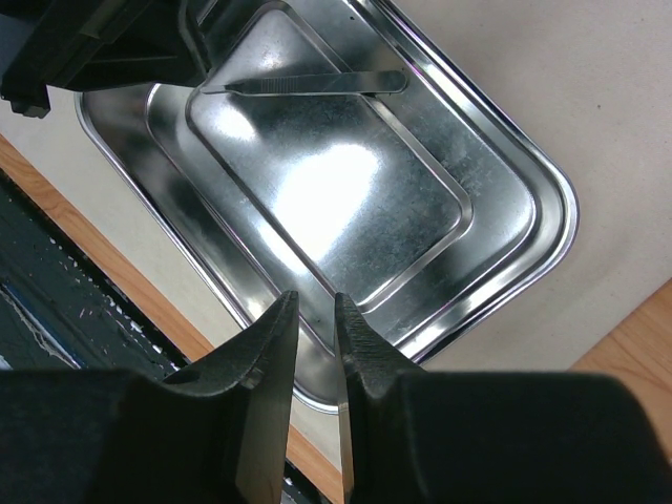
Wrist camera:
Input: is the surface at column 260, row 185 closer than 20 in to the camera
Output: yes
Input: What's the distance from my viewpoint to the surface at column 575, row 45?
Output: It's roughly 19.0 cm from the lens.
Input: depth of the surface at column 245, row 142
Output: 24.8 cm.
